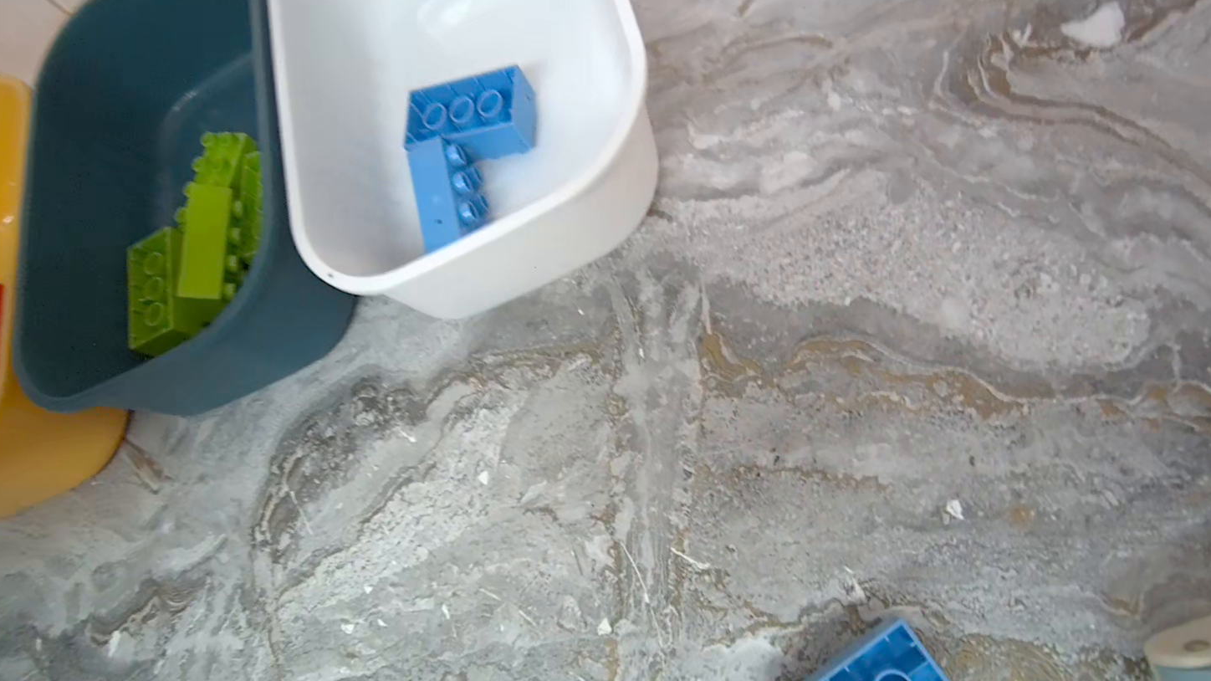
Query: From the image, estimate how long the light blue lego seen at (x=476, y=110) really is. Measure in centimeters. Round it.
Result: 7 cm.
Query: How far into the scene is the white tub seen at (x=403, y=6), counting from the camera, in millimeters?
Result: 339 mm.
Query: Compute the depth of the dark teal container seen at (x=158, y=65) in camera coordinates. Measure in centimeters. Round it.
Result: 36 cm.
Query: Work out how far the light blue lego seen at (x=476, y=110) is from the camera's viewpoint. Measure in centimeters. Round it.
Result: 28 cm.
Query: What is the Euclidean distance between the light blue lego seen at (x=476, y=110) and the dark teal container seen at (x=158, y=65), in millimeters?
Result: 249 mm.
